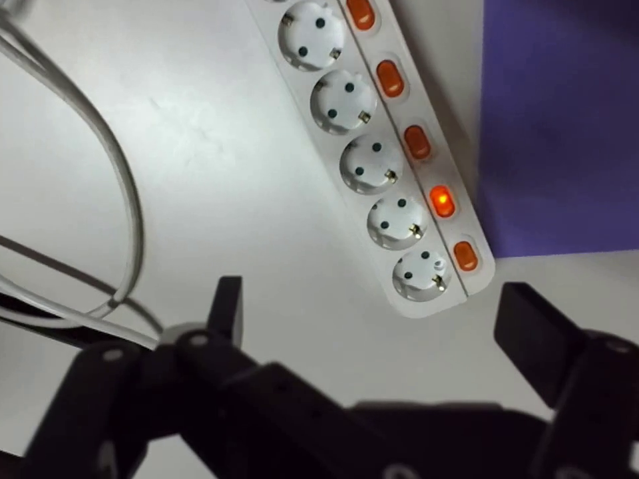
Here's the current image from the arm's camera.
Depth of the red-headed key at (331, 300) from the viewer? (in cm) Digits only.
not in frame
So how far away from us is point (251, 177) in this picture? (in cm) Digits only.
35.3
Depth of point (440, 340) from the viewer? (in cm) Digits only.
40.1
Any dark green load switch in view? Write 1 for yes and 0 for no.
0
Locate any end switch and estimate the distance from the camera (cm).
(466, 255), 34.0 cm
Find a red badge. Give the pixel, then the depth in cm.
not in the image
